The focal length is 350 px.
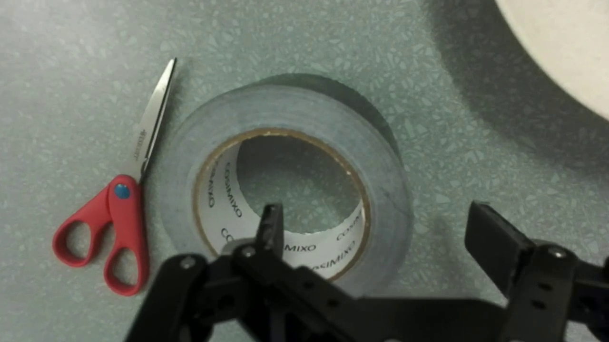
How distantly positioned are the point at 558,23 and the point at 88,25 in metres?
0.230

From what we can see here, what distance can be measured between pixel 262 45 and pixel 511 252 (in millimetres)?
146

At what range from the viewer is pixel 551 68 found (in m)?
0.132

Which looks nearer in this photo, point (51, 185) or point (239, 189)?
point (239, 189)

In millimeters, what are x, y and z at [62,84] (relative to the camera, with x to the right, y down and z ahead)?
(-145, -53, 208)

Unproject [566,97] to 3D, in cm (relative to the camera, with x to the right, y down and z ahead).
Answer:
(12.4, -3.6, 16.6)

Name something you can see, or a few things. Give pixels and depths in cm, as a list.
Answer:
- COSIMIXO tape roll (285,109): 13.7 cm

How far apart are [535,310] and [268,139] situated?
0.487ft

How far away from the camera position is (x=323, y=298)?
3.43 inches

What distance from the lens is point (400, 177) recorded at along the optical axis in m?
0.142

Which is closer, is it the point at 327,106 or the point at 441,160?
the point at 327,106

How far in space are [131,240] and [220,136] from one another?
0.421 ft

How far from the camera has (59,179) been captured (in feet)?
0.766

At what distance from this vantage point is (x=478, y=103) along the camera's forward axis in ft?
0.570

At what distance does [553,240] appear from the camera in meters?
0.191

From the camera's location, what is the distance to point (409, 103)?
0.180 metres

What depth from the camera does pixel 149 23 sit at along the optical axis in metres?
0.187

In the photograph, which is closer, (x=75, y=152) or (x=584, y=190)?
(x=584, y=190)
